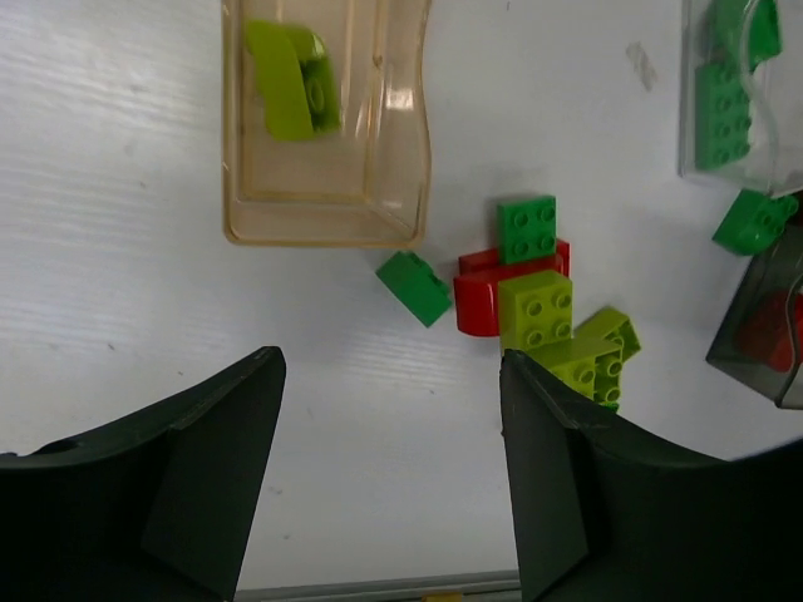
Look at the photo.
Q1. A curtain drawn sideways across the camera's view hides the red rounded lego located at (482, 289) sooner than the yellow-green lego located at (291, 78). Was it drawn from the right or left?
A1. Right

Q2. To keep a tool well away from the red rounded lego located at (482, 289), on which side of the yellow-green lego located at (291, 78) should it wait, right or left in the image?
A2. Left

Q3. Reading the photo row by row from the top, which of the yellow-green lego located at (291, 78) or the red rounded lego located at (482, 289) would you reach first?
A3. The yellow-green lego

